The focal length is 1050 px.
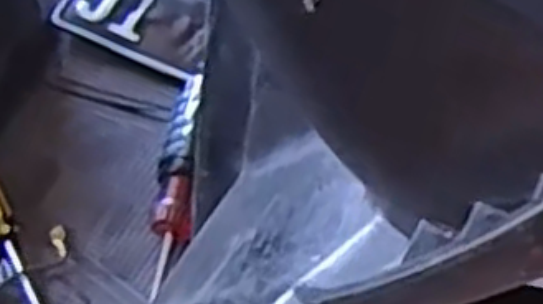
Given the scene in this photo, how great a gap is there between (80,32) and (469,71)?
542mm

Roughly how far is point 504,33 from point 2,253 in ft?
1.563

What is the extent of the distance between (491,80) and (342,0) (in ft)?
0.092

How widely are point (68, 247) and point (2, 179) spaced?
5.6 centimetres

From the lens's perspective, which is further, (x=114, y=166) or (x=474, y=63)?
(x=114, y=166)

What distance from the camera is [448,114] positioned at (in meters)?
0.183

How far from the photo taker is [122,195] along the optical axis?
2.039 ft

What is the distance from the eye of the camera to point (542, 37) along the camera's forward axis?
0.513 ft

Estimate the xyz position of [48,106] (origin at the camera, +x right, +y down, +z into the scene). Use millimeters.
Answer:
(-131, -28, 649)

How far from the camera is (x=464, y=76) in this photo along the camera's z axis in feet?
0.566

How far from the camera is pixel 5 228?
60.1 cm

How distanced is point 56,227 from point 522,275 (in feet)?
1.510

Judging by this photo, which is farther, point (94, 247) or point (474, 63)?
point (94, 247)

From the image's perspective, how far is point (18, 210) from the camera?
61.0 centimetres

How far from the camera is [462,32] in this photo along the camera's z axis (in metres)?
0.166

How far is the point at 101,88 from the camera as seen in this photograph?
0.667 m

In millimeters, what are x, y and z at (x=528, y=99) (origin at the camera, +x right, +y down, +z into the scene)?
(41, -8, 166)

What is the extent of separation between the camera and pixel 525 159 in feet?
0.572

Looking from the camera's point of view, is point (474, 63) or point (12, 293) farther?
point (12, 293)

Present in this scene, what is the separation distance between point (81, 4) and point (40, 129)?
92 mm

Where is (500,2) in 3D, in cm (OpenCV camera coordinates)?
(3.5, -2.3, 15.6)
